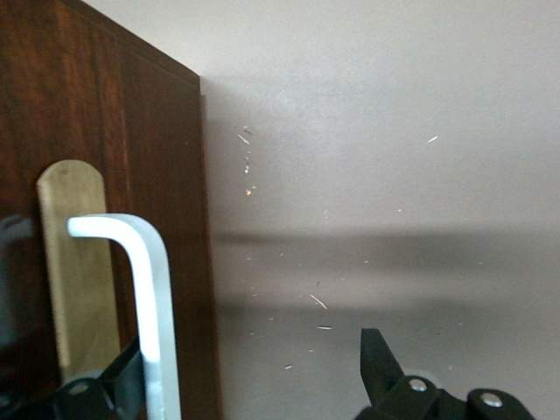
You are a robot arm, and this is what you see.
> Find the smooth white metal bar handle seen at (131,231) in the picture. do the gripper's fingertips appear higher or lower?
Lower.
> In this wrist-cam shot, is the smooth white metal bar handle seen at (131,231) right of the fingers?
Nope.
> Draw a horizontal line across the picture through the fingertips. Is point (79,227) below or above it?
Above.
